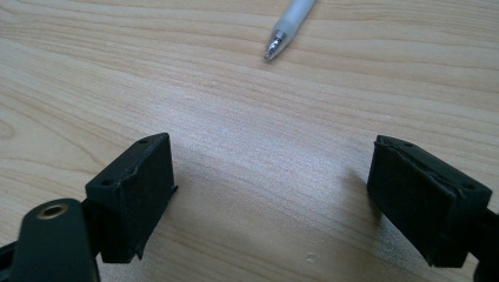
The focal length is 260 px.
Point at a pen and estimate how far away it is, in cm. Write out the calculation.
Position in the image: (288, 24)
Opposite edges: (278, 22), (295, 33)
Span in the image = sqrt((295 - 278)**2 + (33 - 22)**2) = 20 px
True span ~ 1.0 cm
Depth = focal length * true span / span in the image = 260 * 1.0 / 20 = 13.0 cm
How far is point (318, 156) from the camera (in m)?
0.11
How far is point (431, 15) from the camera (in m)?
0.15
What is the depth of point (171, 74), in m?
0.13
